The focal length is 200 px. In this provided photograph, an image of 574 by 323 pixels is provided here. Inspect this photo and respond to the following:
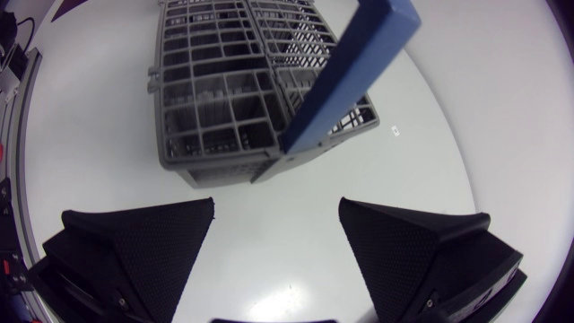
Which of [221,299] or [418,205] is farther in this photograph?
[418,205]

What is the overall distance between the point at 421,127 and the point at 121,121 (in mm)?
512

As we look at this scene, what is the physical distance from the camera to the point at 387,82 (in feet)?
1.166

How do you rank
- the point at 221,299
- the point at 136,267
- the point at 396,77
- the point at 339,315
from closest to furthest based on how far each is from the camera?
the point at 136,267 < the point at 221,299 < the point at 339,315 < the point at 396,77

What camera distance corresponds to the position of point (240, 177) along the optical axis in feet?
0.587

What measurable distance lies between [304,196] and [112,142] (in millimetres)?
241

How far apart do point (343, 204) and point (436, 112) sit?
488 millimetres

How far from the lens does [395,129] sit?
1.044 ft

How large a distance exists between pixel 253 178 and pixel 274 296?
0.137 metres

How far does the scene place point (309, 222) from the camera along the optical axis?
0.738 feet

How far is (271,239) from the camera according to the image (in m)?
0.207

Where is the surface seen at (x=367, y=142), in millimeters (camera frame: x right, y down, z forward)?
(133, -13, 287)

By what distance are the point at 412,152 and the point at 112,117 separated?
470 mm

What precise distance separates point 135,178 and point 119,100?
4.22 inches

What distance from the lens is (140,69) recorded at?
21.8 cm

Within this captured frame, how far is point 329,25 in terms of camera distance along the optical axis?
0.362m

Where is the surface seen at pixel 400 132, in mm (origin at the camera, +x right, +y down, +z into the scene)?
(219, -34, 320)

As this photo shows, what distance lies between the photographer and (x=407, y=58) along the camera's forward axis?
0.433 metres

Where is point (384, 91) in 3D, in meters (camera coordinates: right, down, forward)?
(0.201, -0.113, 0.340)

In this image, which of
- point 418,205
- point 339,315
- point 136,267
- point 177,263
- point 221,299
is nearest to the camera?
point 136,267

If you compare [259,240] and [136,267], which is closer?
[136,267]

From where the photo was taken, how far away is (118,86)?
7.98 inches

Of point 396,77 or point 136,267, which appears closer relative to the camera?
point 136,267
